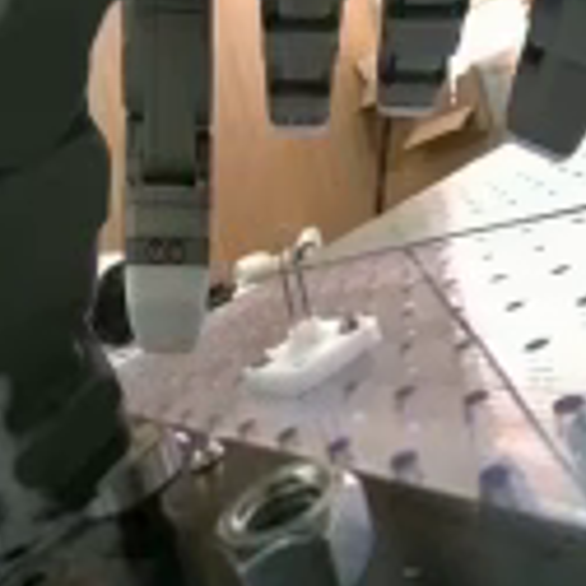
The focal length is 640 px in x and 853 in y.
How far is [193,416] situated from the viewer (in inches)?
9.39

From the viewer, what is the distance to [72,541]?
0.157m

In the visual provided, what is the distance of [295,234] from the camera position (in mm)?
3140

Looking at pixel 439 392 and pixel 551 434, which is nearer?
pixel 551 434

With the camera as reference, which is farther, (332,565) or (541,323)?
(541,323)

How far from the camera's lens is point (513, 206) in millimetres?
343

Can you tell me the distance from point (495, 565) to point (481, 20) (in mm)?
3199

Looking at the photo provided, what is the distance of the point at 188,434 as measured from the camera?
193mm

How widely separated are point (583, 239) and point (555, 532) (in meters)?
0.166

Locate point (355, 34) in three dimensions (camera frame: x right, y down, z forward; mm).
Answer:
(328, -1028, 3446)

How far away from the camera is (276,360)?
0.752 feet

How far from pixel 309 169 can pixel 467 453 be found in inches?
122.67

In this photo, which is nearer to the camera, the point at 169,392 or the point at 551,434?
the point at 551,434

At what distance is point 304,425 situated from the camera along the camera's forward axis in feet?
0.604

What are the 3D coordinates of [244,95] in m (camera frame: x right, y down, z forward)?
(-0.233, -0.694, 3.012)

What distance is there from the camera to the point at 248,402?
226mm

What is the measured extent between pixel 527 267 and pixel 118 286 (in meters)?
0.847
